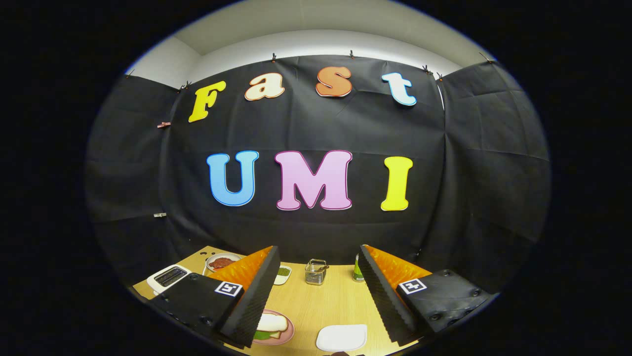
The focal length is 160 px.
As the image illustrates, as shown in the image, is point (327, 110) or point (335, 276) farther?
point (327, 110)

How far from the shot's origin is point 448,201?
717mm

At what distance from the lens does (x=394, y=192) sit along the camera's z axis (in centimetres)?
76.2

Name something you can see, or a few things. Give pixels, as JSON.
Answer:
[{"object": "white tray", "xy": [341, 337]}, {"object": "wooden table", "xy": [320, 306]}, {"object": "toaster", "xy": [167, 278]}, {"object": "bread slice", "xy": [272, 323]}]

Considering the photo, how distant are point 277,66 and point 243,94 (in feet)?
0.979

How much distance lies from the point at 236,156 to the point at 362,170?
0.627 meters

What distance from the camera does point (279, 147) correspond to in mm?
733

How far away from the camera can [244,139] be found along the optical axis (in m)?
0.734

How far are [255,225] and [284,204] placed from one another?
0.210m

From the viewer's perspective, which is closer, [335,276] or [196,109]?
[335,276]

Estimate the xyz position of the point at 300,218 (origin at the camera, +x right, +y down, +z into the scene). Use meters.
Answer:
(-0.094, 0.184, 0.753)

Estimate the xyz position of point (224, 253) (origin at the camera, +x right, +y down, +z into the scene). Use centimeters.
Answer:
(-51.8, 42.7, 69.1)

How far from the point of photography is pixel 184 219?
2.529ft

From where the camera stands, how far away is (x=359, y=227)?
30.12 inches

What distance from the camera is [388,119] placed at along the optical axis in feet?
2.407

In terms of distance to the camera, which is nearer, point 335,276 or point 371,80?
point 335,276

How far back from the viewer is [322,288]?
529 mm

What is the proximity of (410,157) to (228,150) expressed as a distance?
95.6 centimetres
